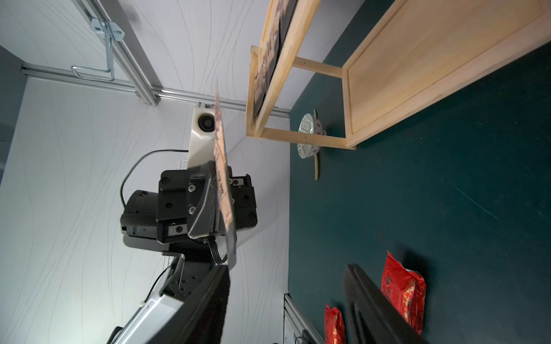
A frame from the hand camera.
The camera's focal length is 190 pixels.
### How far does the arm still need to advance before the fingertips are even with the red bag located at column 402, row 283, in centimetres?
9.9 cm

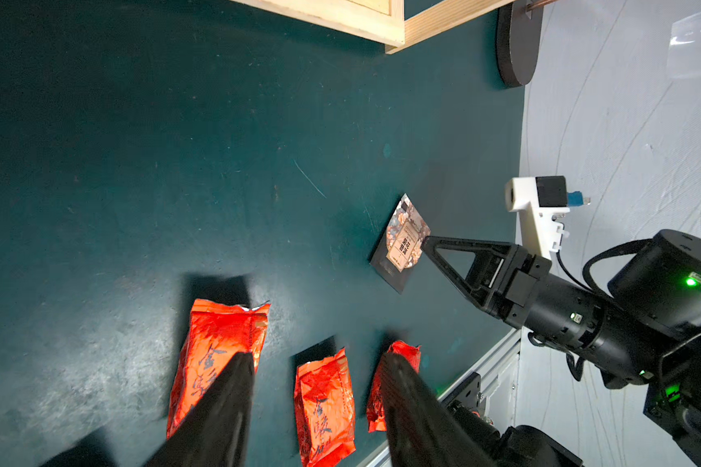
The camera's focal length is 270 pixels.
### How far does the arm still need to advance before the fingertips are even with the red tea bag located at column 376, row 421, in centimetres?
10.7 cm

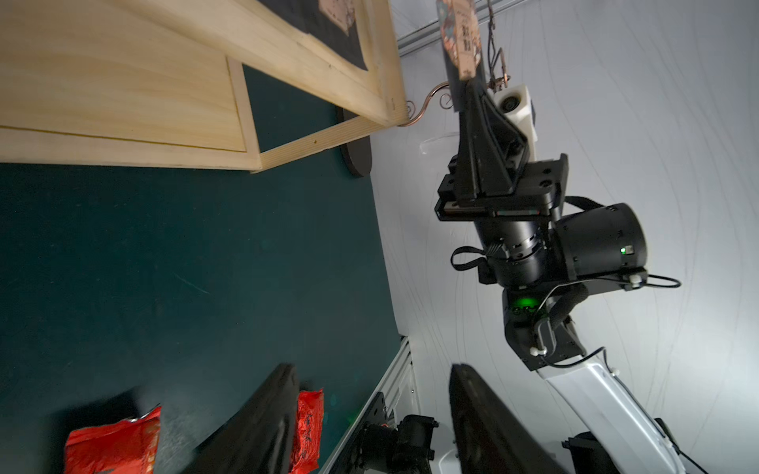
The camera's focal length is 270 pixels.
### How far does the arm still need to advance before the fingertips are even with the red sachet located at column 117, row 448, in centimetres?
4.3 cm

